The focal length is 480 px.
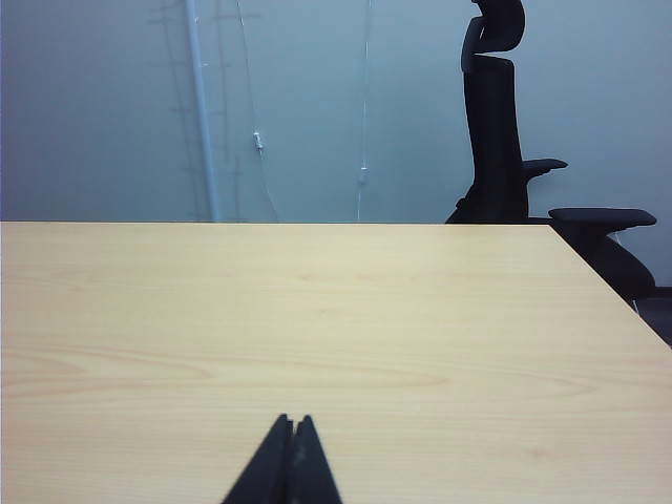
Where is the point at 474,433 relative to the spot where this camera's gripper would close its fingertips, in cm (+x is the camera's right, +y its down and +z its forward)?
(10.4, 9.4, 24.9)

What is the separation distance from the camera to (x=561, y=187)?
199.8cm

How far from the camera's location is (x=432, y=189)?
2.027 meters

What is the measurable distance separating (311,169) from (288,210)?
21.1 centimetres

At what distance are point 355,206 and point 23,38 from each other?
1421mm

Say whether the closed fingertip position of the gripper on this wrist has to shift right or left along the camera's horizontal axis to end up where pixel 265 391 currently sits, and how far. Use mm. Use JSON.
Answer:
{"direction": "left", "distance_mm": 53}

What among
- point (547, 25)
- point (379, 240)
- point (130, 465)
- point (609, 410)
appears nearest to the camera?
point (130, 465)

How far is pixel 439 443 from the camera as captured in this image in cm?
33.5

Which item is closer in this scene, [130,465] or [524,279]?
[130,465]

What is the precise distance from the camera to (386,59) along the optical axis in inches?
71.71

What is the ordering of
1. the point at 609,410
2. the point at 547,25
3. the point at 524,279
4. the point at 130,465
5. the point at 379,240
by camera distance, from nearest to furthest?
the point at 130,465 < the point at 609,410 < the point at 524,279 < the point at 379,240 < the point at 547,25

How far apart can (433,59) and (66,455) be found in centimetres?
180.3

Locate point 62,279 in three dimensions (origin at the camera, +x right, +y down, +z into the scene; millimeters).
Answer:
(-339, 36, 582)

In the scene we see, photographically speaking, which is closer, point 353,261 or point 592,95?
point 353,261

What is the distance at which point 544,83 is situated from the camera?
183.2 cm

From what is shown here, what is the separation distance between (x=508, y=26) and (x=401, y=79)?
573 millimetres

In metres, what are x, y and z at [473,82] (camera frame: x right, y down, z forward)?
(0.359, -0.461, 1.314)

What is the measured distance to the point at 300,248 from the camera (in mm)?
670

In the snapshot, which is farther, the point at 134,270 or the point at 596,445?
the point at 134,270

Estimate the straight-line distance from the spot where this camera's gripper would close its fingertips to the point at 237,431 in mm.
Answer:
277

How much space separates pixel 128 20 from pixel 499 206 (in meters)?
1.484

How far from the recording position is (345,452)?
32.8 cm

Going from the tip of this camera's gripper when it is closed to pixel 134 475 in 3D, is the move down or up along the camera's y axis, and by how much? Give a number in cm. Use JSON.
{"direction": "down", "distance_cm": 10.9}

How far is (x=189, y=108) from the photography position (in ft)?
6.231

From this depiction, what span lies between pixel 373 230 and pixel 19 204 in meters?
1.921

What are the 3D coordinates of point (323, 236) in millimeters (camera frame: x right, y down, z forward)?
(-27, -21, 715)

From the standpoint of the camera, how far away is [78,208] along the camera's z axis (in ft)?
6.696
